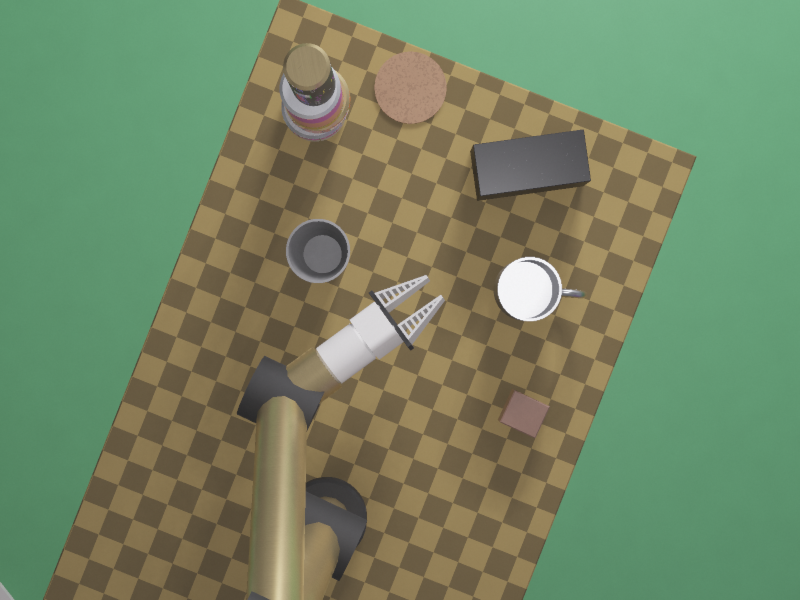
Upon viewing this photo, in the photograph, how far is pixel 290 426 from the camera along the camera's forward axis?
1.765 m

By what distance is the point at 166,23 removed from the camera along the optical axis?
2.623 meters

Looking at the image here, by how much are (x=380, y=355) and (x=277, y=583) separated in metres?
0.370

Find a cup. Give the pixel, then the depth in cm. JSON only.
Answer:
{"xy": [318, 250], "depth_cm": 194.0}

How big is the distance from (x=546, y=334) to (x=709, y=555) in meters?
0.865

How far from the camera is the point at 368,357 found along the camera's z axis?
1823 mm

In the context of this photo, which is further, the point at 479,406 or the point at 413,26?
the point at 413,26

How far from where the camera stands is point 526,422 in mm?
1898

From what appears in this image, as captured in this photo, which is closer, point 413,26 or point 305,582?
point 305,582

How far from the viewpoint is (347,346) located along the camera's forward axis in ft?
5.952

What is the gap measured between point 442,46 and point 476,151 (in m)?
0.805

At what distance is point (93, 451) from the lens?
261.8cm

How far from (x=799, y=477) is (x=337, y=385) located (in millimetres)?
1139

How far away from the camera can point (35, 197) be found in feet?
8.600

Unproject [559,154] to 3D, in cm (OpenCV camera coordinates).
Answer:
(20.3, -18.5, 186.2)

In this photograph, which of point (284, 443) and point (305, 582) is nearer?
point (305, 582)

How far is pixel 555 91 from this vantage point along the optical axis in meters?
2.621

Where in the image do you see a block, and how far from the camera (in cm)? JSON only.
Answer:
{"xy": [523, 413], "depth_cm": 189.8}

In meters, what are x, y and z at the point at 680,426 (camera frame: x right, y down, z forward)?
(0.501, 0.226, 2.617)
